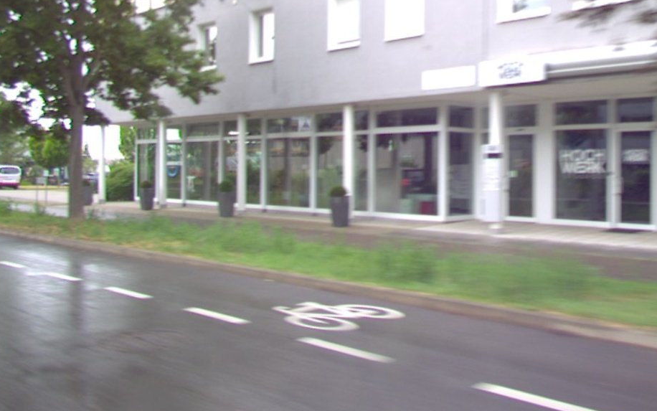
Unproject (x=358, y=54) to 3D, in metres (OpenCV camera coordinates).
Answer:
(0.80, -3.73, 18.11)

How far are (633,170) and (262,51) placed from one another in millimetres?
12109

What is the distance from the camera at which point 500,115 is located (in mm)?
17412

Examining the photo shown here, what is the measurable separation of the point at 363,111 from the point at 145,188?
1494cm

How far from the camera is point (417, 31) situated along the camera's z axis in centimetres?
1673

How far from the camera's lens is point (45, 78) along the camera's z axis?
19061 mm

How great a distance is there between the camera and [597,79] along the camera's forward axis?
12825 mm

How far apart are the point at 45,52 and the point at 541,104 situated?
37.4ft

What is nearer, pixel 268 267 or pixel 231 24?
pixel 268 267

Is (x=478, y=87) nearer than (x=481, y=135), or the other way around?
(x=478, y=87)

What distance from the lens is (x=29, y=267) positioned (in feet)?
41.0

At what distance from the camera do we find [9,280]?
1128cm

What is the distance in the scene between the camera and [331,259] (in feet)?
38.1

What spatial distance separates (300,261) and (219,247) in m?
2.45

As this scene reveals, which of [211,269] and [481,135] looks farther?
[481,135]

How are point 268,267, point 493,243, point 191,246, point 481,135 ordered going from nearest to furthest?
point 268,267
point 191,246
point 493,243
point 481,135

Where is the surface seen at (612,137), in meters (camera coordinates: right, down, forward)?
(6.27, -1.45, 15.02)

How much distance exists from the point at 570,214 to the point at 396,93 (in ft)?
16.9

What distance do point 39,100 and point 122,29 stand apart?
566 centimetres

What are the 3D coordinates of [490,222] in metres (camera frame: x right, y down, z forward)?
(3.47, 0.36, 15.01)

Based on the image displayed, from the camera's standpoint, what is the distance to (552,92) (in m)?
14.4

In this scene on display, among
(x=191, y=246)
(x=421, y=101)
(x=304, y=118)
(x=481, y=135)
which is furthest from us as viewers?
(x=304, y=118)

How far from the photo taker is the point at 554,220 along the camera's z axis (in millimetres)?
16405
